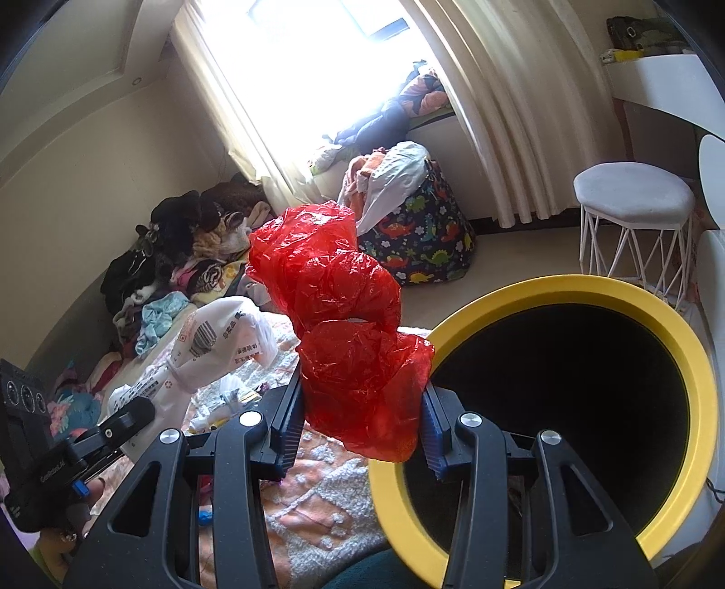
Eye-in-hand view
Distance of the red plastic bag near (x=349, y=326) from the lens (m)? No need to be exact. Answer in JSON. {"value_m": 0.1}
Please determine how far apart the spot at (x=441, y=122) and the red plastic bag near (x=349, y=326) are. (in m) No need to be exact. Answer in JSON. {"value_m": 1.3}
Distance, the spot at (x=186, y=148) to the spot at (x=164, y=107) (m)? No need to be exact. Answer in JSON. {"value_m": 0.6}
What depth would a depth sensor at the camera report for the spot at (x=186, y=148) (m)? No need to be exact. Answer in JSON. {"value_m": 2.1}
Check whether the spot at (x=172, y=264) lies at a greater depth than the spot at (x=164, y=107). Answer in JSON. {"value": false}
What's the distance from my viewpoint to the spot at (x=479, y=288) (m)? No need to be exact. Answer in JSON. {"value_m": 1.1}
Give me the depth of the spot at (x=124, y=340). (in m) No need to be exact. Answer in JSON. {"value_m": 1.2}
